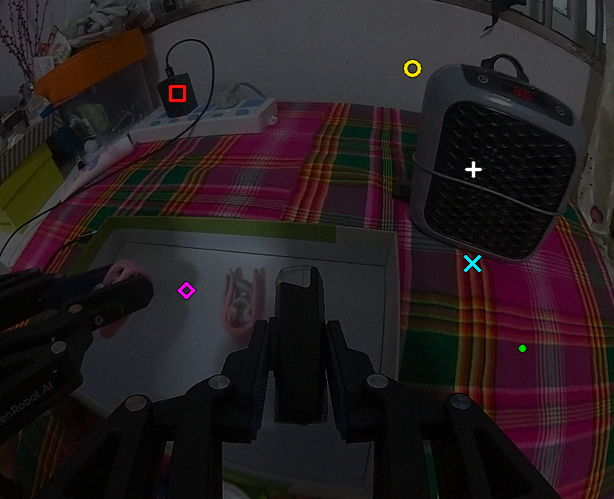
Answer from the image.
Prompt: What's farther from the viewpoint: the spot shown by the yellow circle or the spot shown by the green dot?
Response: The spot shown by the yellow circle.

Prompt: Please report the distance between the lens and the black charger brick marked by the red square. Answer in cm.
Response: 32.9 cm.

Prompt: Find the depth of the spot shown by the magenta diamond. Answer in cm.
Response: 18.6 cm.

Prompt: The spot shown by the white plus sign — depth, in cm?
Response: 14.1 cm.

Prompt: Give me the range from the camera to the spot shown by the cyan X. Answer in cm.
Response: 18.1 cm.

